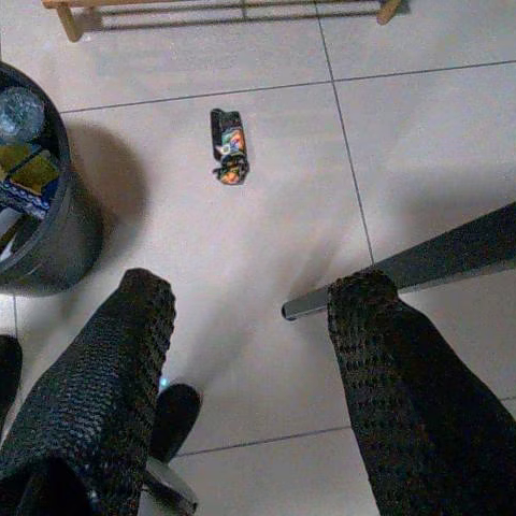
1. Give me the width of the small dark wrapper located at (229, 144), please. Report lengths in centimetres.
About 5.2 centimetres
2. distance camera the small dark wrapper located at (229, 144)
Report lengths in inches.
About 26.6 inches
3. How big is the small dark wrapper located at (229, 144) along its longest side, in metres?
About 0.121 metres
